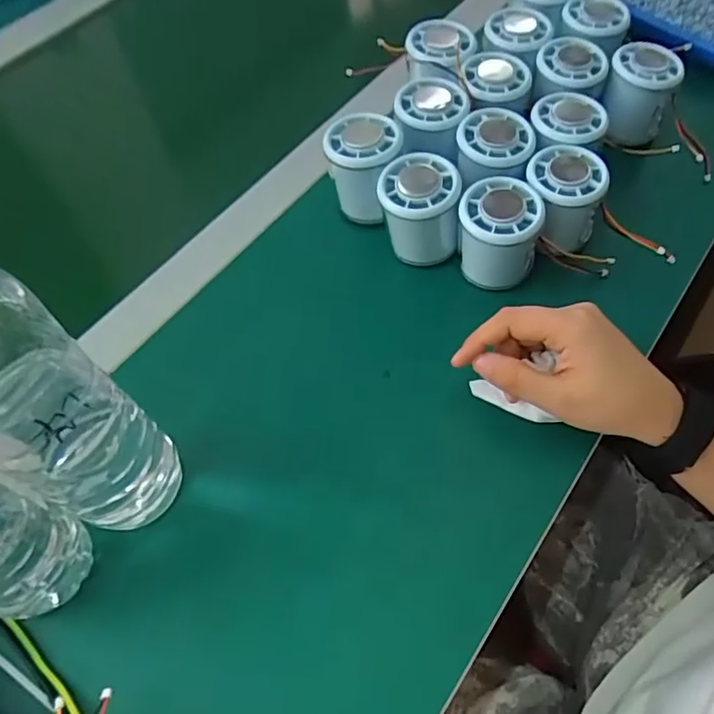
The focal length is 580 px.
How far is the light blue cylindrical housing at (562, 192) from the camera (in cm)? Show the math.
Edges: (566, 144), (566, 252)
Actual size ≈ 7.9 cm
Apparent size = 252 - 144 = 108 px
Depth = focal length × actual size / apparent size = 580 × 7.9 / 108 = 42.4 cm
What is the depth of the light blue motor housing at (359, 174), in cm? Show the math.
Edges: (362, 113), (363, 225)
Actual size ≈ 8.7 cm
Apparent size = √((363 - 362)² + (225 - 113)²) = 112 px
Depth = focal length × actual size / apparent size = 580 × 8.7 / 112 = 45.1 cm
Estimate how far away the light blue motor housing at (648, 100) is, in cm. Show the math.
Edges: (642, 41), (642, 147)
Actual size ≈ 8.9 cm
Apparent size = 147 - 41 = 106 px
Depth = focal length × actual size / apparent size = 580 × 8.9 / 106 = 48.7 cm
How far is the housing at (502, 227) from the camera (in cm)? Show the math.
Edges: (501, 176), (501, 290)
Actual size ≈ 8.1 cm
Apparent size = 290 - 176 = 114 px
Depth = focal length × actual size / apparent size = 580 × 8.1 / 114 = 41.2 cm
